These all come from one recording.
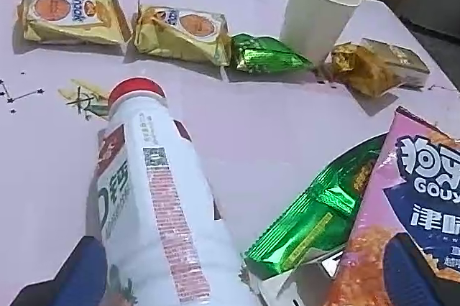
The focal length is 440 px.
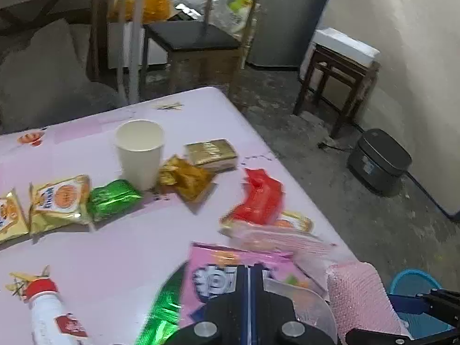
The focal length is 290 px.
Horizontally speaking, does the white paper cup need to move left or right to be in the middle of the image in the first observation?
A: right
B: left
B
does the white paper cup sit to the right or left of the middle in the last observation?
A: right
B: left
B
